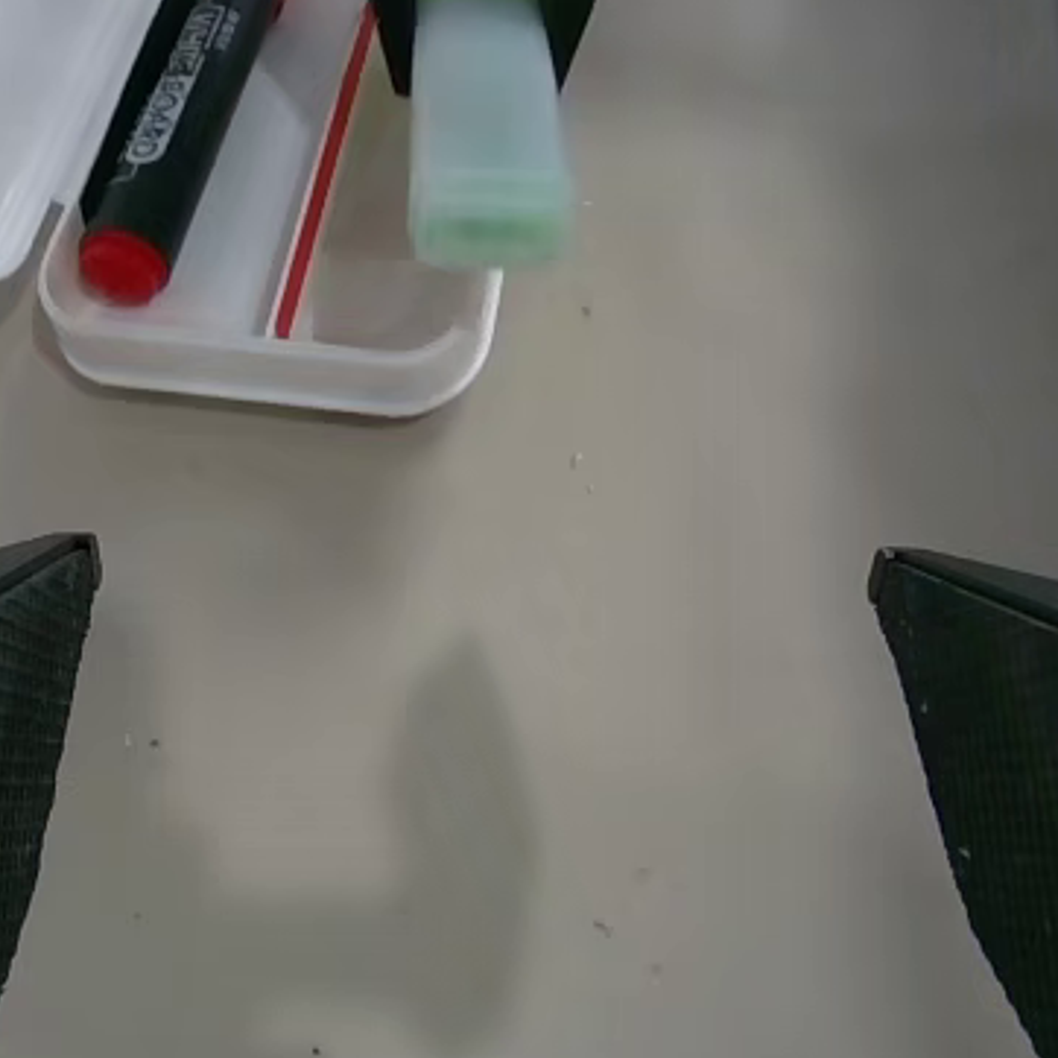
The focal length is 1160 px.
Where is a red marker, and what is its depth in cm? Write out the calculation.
Position in the image: (150, 203)
Edge pixels: (160, 83), (233, 113)
Apparent span = √((233 − 160)² + (113 − 83)²) = 79 px
True span ≈ 1.6 cm
Depth = focal length × true span / apparent span = 1160 × 1.6 / 79 = 23.5 cm
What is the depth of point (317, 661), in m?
0.195
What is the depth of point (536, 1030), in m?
0.163
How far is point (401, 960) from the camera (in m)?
0.170
